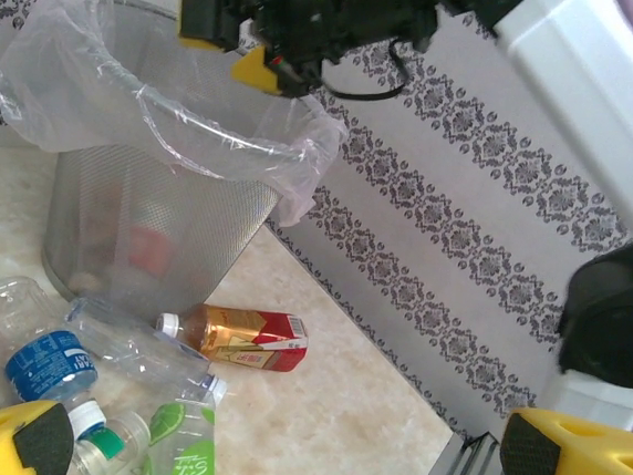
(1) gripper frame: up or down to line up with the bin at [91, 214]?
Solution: In the gripper's frame, pointing straight at the bin at [91, 214] requires the gripper to move down.
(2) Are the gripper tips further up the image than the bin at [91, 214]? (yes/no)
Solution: No.
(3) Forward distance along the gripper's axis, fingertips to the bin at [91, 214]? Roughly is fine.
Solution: The forward distance from the fingertips along the gripper's pointing direction to the bin at [91, 214] is 0.32m.
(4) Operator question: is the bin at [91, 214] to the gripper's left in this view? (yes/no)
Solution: yes
